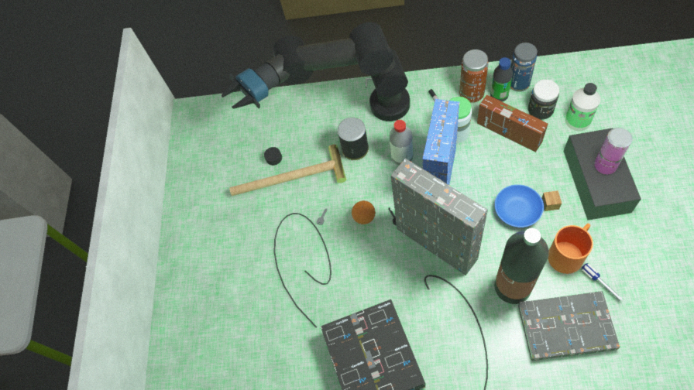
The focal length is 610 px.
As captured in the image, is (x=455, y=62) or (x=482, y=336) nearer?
(x=482, y=336)

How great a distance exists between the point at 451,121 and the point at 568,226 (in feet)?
1.195

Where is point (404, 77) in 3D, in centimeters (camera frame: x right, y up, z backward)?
(14.9, 30.3, -156.8)

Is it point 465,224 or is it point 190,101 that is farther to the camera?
point 190,101

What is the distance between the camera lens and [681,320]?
1.376 meters

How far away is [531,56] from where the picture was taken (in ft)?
5.191

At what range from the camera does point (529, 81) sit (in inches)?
65.85

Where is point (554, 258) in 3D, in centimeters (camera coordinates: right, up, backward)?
(48.9, -15.0, -142.6)

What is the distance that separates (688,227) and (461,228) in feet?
2.035

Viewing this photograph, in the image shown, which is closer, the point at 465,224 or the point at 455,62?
the point at 465,224

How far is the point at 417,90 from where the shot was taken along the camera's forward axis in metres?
1.751

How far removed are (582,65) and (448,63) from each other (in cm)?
91.9

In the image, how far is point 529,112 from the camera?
5.452ft

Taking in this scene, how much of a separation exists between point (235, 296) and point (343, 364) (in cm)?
34.3

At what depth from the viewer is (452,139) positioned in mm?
1416

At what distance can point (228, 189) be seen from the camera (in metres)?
1.677

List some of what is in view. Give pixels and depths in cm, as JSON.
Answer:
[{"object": "box", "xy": [511, 123], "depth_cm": 157.5}, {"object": "can", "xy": [353, 138], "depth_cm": 157.3}, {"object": "hammer", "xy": [297, 174], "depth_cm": 164.5}]

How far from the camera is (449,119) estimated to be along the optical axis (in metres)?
1.429
